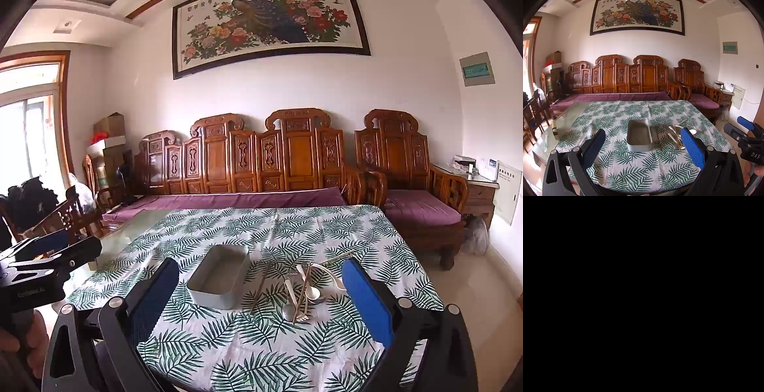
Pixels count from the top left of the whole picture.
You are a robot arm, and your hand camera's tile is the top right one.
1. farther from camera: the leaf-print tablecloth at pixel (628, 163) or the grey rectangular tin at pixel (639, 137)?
The grey rectangular tin, I'd say.
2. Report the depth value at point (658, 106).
87.1 centimeters from the camera.
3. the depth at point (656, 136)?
50.7 centimeters or so.
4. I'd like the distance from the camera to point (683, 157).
The depth is 35.4 centimeters.
